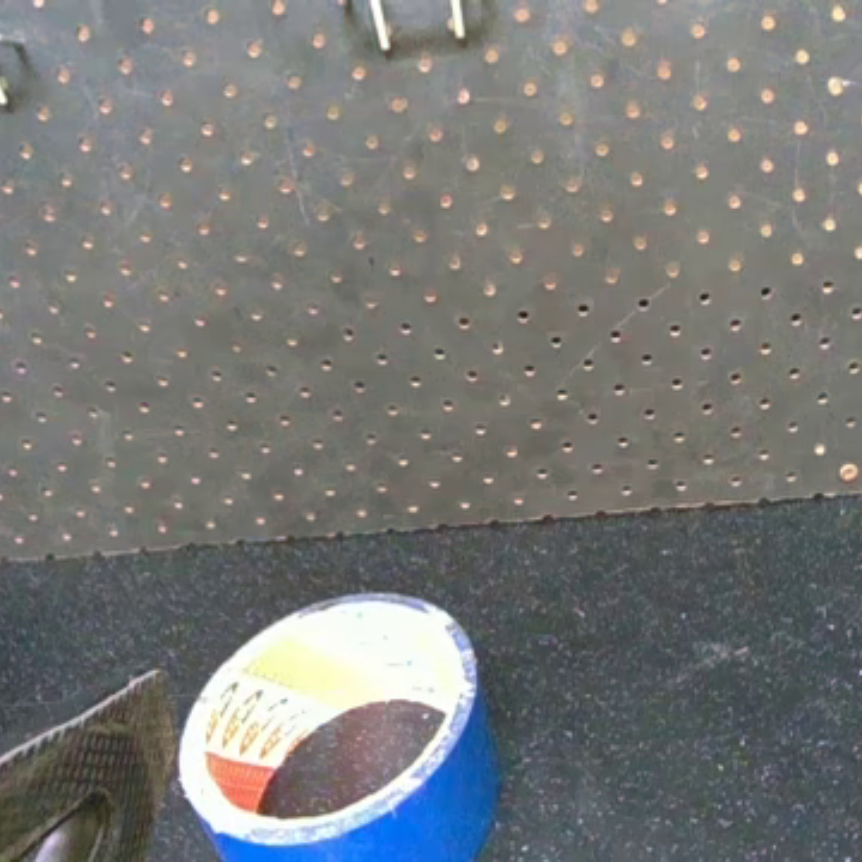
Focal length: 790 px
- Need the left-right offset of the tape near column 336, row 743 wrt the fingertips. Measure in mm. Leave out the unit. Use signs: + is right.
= -72
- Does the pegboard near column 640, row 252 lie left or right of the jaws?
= right
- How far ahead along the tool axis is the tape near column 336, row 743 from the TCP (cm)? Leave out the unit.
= 11.9
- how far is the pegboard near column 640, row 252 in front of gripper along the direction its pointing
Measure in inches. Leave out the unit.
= 10.0
